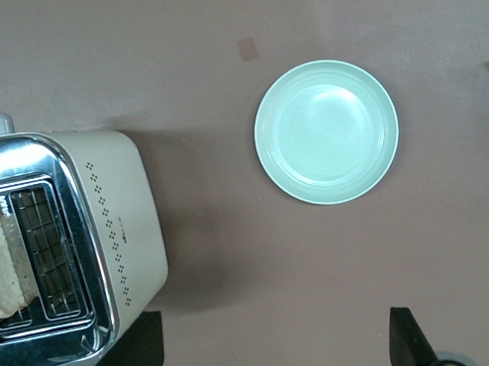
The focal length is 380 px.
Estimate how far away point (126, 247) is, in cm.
44.4
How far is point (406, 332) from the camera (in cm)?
12.7
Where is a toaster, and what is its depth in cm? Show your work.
Pixel: (74, 188)
Opposite edges: (75, 132), (75, 361)
Apparent size = 361 - 132 = 229 px
Physical size: about 24.7 cm
Depth = focal length * physical size / apparent size = 380 * 24.7 / 229 = 41.0 cm
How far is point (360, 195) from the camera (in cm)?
54.3
